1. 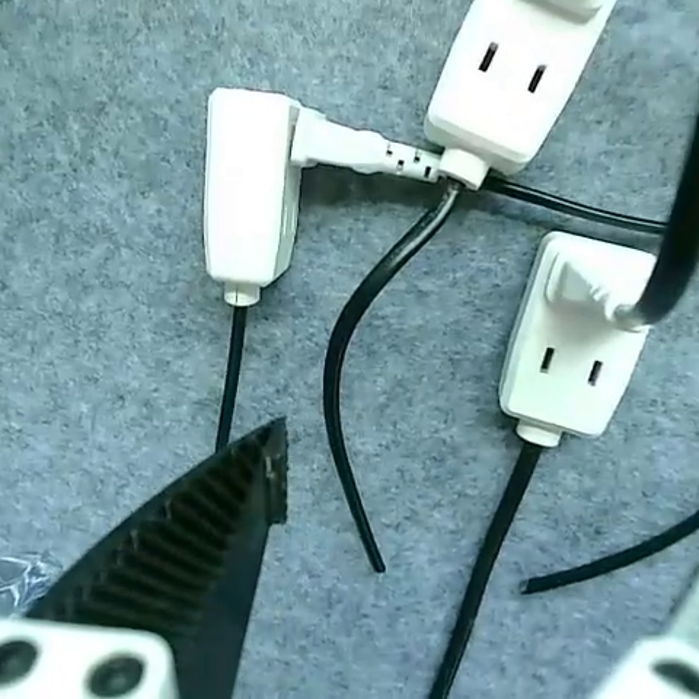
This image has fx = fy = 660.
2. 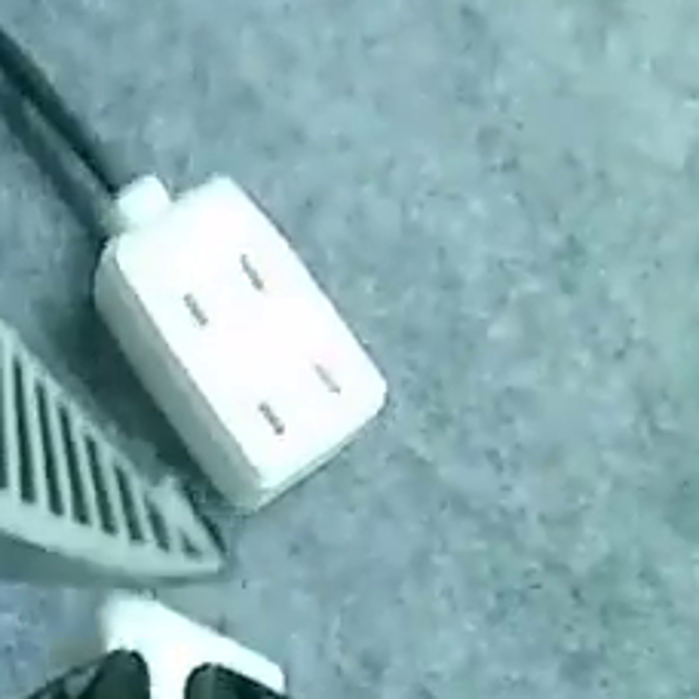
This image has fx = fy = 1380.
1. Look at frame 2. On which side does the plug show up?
Left
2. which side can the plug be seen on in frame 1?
Right
